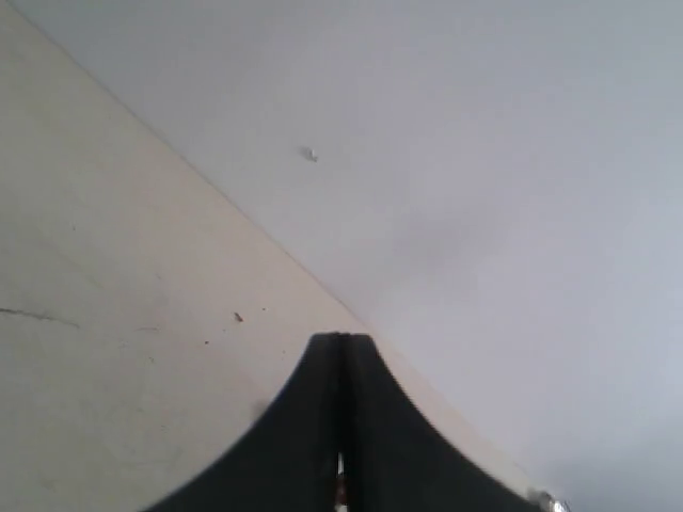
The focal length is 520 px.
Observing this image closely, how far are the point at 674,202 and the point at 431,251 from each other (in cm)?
32.6

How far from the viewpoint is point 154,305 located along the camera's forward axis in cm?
44.9

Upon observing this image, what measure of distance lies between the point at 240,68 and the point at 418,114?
0.216 meters

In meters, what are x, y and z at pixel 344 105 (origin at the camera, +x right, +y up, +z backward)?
(0.005, 0.151, -0.627)

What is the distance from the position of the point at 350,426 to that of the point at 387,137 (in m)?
0.582

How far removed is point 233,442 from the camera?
0.423m

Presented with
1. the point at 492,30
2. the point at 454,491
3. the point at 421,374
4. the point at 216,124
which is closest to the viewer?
the point at 454,491

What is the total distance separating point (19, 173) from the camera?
423mm

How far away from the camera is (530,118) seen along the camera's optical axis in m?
0.644

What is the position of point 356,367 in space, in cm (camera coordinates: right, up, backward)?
(0.3, -2.5, -9.8)

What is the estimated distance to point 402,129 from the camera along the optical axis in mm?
645

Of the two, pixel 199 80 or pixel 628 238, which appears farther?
pixel 628 238

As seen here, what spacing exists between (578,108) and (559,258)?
0.217 metres

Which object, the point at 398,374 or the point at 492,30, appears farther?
the point at 398,374

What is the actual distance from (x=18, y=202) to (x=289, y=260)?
38.8 centimetres

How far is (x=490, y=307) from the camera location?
0.788m

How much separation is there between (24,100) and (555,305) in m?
0.720

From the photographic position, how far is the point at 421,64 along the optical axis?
607 mm

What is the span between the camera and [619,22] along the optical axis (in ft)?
1.949

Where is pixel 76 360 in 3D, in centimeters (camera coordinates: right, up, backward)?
(-17.4, -8.5, -35.0)

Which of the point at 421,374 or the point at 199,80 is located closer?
the point at 199,80

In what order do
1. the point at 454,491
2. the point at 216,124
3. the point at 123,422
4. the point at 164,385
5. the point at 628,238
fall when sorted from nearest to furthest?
the point at 454,491, the point at 123,422, the point at 164,385, the point at 216,124, the point at 628,238

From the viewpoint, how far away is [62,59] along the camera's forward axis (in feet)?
1.951
